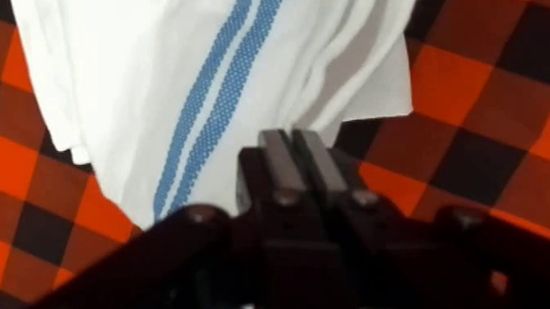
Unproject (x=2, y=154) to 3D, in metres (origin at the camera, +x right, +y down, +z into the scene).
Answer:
(-0.195, 0.001, 0.409)

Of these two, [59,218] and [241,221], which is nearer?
[241,221]

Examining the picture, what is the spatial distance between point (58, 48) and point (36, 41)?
0.064 feet

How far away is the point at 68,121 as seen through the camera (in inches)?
14.99

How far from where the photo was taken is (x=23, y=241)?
0.43 meters

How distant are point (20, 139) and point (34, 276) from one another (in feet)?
0.36

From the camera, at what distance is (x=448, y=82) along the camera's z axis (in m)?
0.37

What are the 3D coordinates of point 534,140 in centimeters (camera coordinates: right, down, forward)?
(14.8, -0.9, 37.9)

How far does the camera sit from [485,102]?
373 mm

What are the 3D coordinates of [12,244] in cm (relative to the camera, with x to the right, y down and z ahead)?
(-19.6, 6.8, 43.3)

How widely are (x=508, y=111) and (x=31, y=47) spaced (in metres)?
0.29

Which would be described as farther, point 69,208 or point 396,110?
point 69,208

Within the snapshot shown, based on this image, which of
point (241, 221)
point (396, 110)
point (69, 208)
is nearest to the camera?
point (241, 221)

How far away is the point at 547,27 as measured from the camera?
357 millimetres

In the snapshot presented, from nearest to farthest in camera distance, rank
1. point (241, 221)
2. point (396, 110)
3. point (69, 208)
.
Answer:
point (241, 221)
point (396, 110)
point (69, 208)

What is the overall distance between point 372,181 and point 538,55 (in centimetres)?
11.7

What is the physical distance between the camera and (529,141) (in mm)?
380

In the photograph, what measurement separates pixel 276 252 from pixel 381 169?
0.958ft

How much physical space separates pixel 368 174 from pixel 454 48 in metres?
0.09

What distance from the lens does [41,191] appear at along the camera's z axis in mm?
416

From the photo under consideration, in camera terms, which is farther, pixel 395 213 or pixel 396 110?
pixel 396 110

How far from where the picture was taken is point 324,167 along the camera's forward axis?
0.15 meters

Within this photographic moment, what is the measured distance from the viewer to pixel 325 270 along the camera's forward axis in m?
0.10
